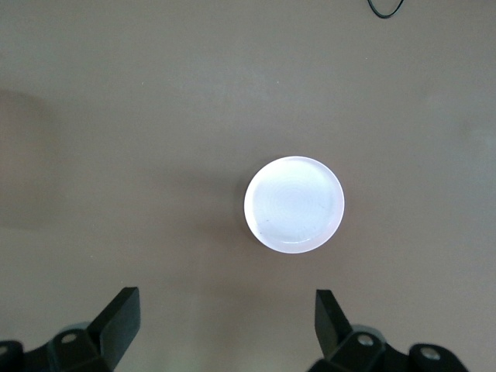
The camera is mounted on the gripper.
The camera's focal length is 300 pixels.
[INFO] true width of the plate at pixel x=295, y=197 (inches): 7
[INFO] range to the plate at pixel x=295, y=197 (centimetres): 57
